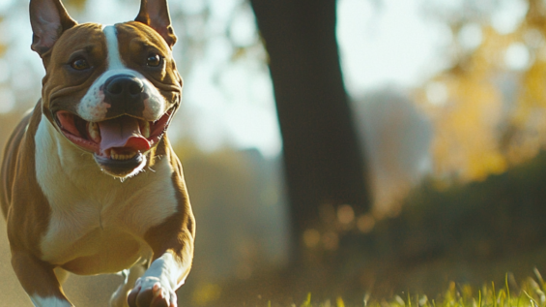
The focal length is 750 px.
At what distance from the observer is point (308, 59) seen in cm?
1054

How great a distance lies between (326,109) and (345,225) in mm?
1636

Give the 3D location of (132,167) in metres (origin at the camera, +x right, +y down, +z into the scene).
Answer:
(-0.64, 0.06, 3.38)

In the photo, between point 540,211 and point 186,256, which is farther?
point 540,211

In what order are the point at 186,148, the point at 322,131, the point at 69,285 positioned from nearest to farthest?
the point at 69,285 → the point at 322,131 → the point at 186,148

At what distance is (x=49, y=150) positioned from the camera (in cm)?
381

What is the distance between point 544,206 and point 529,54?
704 cm

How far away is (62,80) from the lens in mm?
3667

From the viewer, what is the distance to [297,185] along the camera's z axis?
1056 cm

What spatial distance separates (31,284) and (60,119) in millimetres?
826

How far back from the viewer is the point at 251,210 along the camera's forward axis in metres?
44.7

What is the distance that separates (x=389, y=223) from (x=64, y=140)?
674 centimetres

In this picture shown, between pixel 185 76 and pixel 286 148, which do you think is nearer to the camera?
pixel 286 148

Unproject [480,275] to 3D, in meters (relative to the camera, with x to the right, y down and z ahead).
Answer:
(2.10, 1.25, 7.91)

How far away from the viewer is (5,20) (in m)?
14.7

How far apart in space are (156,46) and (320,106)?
6750mm

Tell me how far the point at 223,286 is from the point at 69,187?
8319 mm

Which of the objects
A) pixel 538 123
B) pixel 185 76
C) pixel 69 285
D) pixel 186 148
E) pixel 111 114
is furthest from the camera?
pixel 186 148

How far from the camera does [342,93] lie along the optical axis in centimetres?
1079

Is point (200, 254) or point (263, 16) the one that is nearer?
point (263, 16)

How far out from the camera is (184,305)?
12934 millimetres

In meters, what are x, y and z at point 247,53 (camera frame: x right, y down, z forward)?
(-0.43, -1.68, 12.89)

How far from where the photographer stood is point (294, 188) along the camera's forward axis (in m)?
10.6
